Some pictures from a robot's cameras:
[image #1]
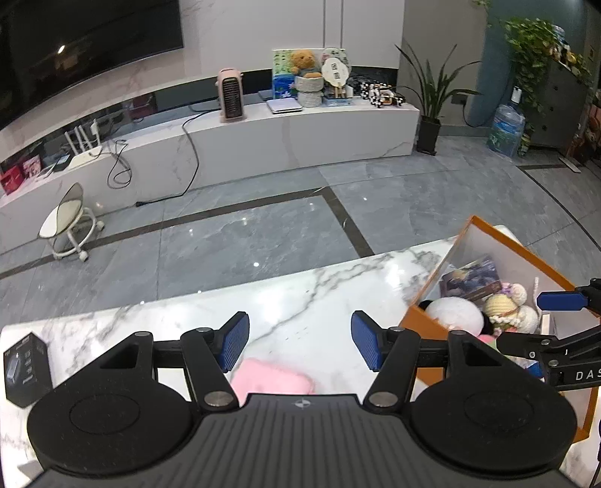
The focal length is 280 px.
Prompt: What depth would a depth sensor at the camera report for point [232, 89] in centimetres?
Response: 101.4

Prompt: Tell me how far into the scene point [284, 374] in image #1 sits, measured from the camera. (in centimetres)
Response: 28.7

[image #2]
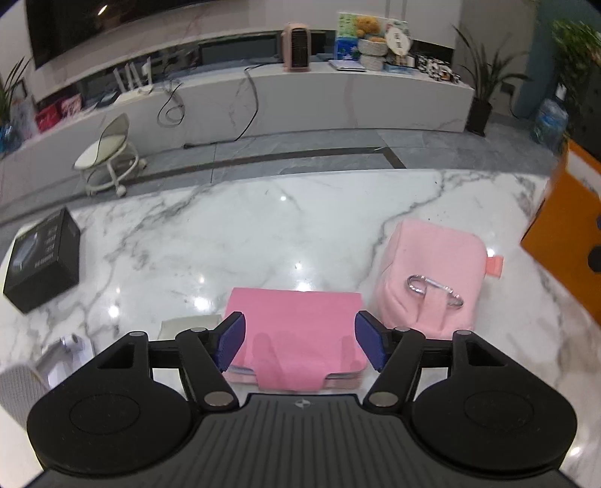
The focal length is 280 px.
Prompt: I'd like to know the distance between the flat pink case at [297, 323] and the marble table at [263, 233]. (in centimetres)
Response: 11.8

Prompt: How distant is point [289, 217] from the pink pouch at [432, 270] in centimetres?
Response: 16.0

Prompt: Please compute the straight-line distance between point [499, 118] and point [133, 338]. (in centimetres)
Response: 244.0

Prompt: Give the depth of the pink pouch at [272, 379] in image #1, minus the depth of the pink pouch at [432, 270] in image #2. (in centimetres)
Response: 8.6

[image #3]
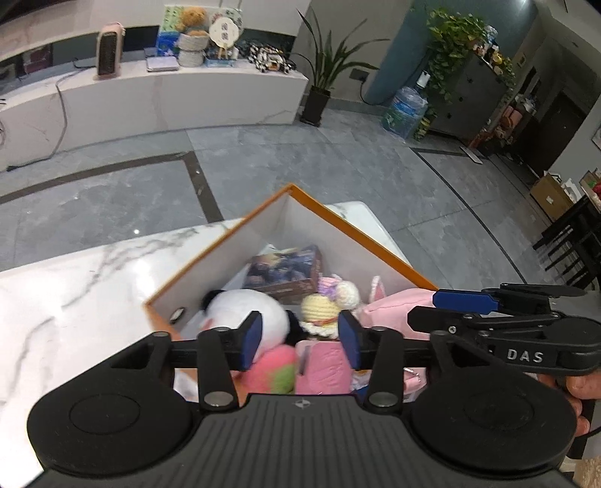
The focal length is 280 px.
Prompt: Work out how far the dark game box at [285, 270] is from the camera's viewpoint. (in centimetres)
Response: 30.9

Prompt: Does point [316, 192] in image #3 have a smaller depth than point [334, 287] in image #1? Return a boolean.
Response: False

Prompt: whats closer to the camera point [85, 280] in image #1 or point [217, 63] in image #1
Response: point [85, 280] in image #1

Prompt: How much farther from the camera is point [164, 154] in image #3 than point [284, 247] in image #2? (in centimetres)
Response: 75.7

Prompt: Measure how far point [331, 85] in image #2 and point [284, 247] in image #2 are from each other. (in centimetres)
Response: 113.5

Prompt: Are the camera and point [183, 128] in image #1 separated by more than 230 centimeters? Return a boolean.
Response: False

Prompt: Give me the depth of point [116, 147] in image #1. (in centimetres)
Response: 104.8

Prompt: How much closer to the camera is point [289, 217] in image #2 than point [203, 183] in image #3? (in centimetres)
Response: 70.5

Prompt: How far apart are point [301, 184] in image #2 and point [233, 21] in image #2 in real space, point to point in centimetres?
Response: 125.5

